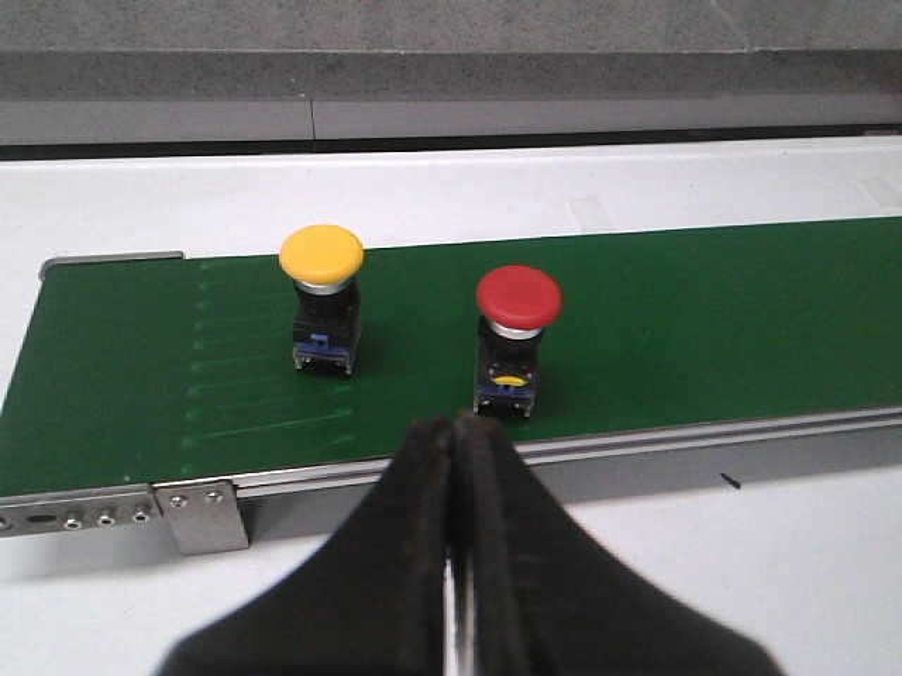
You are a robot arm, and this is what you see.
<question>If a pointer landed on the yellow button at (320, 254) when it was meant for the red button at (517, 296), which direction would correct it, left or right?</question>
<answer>right</answer>
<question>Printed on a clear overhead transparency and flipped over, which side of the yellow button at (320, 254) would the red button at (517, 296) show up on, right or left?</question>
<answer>left</answer>
